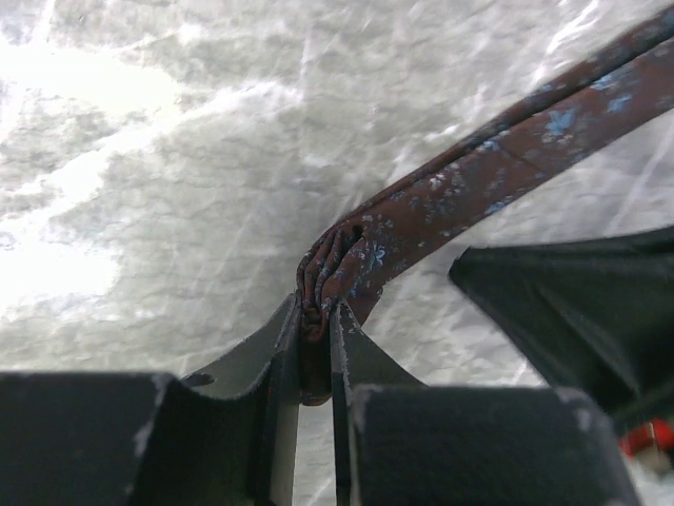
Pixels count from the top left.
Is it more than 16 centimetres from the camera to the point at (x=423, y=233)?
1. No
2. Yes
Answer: 2. Yes
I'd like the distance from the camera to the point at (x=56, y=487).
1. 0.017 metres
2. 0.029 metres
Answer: 2. 0.029 metres
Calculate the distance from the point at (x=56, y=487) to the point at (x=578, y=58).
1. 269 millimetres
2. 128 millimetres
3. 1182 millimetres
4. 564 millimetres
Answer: 1. 269 millimetres
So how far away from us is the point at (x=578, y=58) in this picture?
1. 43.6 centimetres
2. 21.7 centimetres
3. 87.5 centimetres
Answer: 2. 21.7 centimetres
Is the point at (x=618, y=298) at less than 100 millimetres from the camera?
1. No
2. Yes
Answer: 1. No
